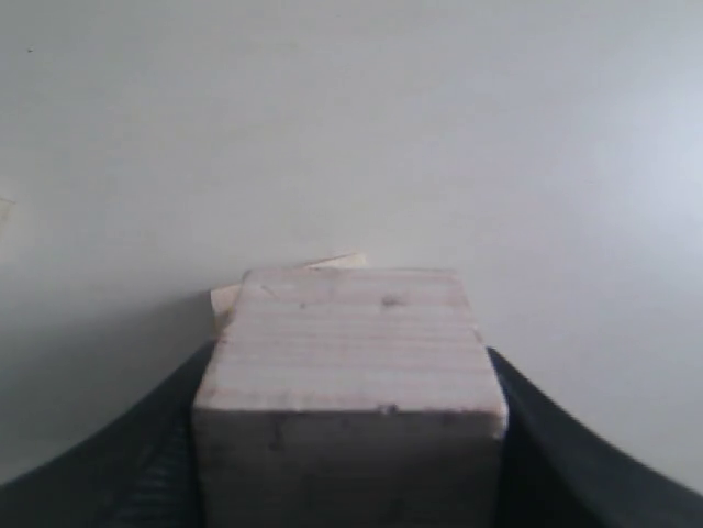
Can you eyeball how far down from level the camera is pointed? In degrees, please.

77

